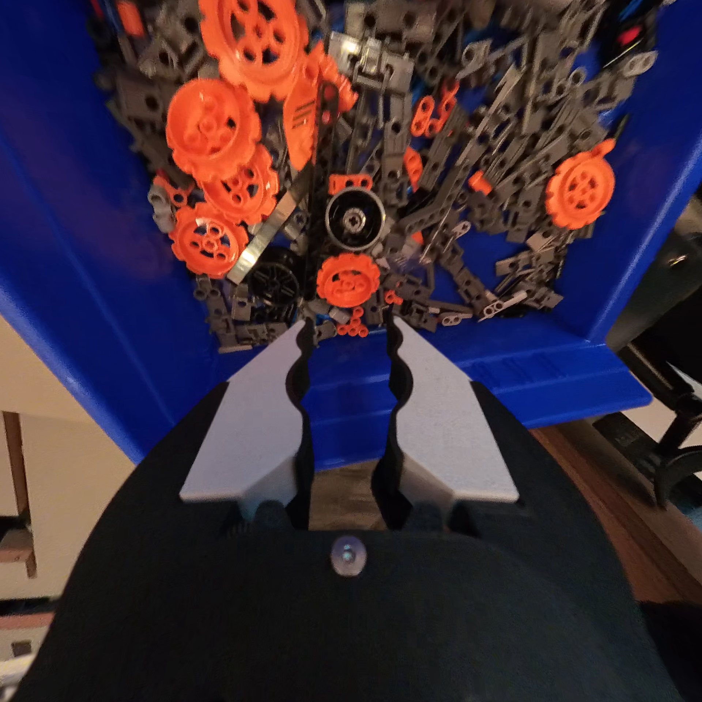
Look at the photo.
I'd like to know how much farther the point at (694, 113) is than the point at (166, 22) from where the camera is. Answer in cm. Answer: 3
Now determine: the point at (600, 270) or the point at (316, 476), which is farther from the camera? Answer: point at (316, 476)
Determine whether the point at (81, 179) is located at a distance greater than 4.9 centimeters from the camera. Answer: Yes
